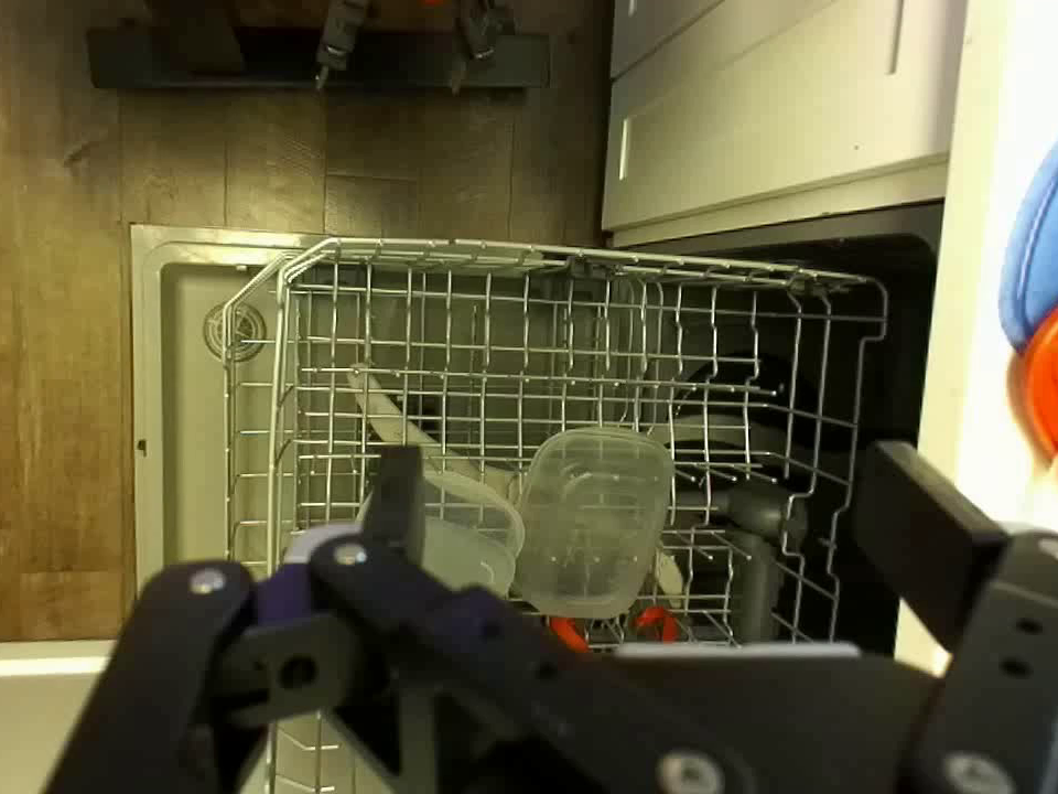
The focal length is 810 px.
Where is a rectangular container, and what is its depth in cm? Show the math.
Location: (596, 517)
Edges: (574, 618), (603, 427)
Apparent span = sqrt((603 - 574)^2 + (618 - 427)^2) = 193 px
Physical span ≈ 19.4 cm
Depth = focal length * physical span / apparent span = 810 * 19.4 / 193 = 81.4 cm
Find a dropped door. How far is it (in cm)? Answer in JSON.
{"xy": [190, 363], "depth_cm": 111.5}
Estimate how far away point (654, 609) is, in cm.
94.0
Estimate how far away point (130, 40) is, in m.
1.186
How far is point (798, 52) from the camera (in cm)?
76.1
